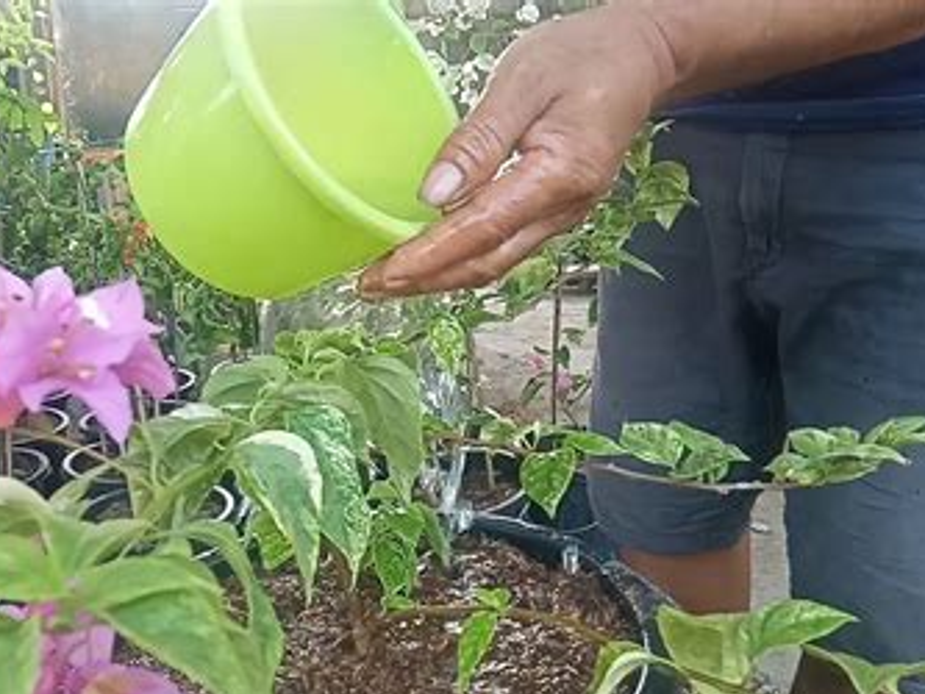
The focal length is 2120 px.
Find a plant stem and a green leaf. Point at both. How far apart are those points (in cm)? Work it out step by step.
Plant stem: at (623, 470), depth ≈ 104.1 cm
Green leaf: at (743, 637), depth ≈ 83.8 cm
Gap across the image ≈ 6.0 cm
Depth gap = 104.1 - 83.8 = 20.3 cm
Distance = sqrt(gap across the image^2 + depth gap^2) = sqrt(6.0^2 + 20.3^2) = 21.2 cm
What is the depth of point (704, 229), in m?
1.277
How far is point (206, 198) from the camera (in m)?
0.910
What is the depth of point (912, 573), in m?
1.153
